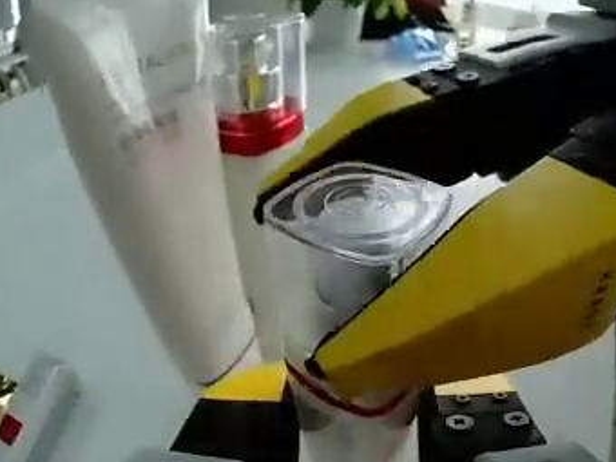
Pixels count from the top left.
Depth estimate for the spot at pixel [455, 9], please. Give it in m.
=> Roughly 1.276 m.
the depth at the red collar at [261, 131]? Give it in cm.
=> About 13.3 cm from the camera.
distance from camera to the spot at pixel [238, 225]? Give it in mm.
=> About 149 mm.
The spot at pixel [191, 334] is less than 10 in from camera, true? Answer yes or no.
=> Yes
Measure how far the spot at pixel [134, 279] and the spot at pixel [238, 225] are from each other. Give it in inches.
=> About 1.9 in, straight-line.
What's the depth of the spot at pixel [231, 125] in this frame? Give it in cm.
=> I'd say 13.2 cm.
